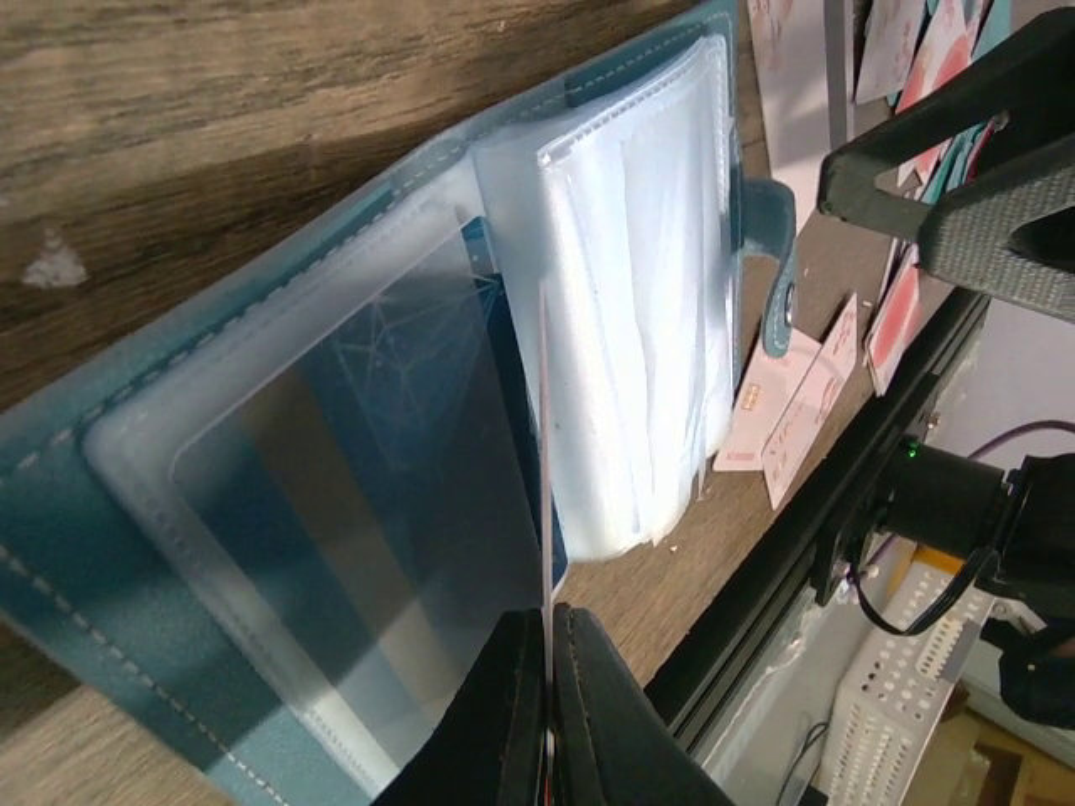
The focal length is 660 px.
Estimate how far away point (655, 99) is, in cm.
10.5
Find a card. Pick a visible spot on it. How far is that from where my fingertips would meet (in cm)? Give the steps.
Where the fingertips would meet: pixel (548, 648), depth: about 9.5 cm
Card: pixel (770, 382), depth: about 23.5 cm
Ahead = object depth - fingertip depth = 23.5 - 9.5 = 14.0 cm
Right of the fingertips: about 8.0 cm
Down from the fingertips: about -4.4 cm
Total distance = sqrt(ahead^2 + right^2 + down^2) = sqrt(14.0^2 + 8.0^2 + (-4.4)^2) = 16.7 cm
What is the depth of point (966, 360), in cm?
59.5
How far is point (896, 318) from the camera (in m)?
0.342
